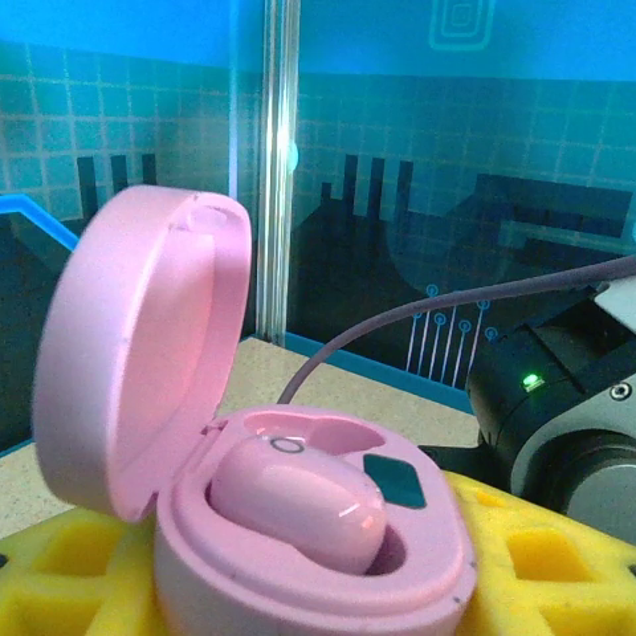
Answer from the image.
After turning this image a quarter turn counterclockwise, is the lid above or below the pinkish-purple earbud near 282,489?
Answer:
Below.
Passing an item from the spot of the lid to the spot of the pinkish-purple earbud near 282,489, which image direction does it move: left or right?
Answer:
Right.
